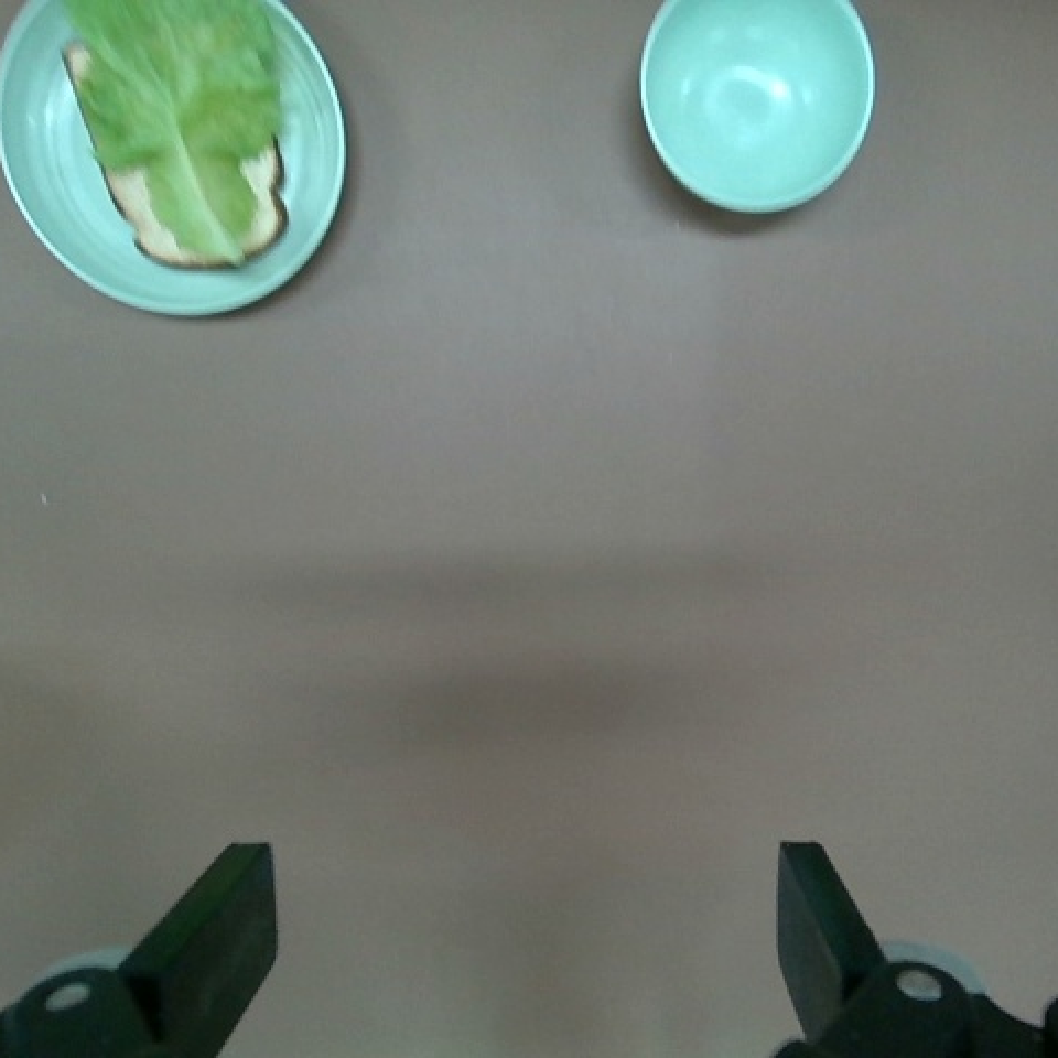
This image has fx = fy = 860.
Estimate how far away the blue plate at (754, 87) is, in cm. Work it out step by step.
True span ~ 13.2 cm
Opposite edges: (644, 105), (871, 105)
Apparent span = 871 - 644 = 227 px
Distance = focal length * true span / apparent span = 860 * 13.2 / 227 = 50.0 cm
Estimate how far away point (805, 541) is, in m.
0.586
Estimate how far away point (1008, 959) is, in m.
0.654
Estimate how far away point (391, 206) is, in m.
0.534
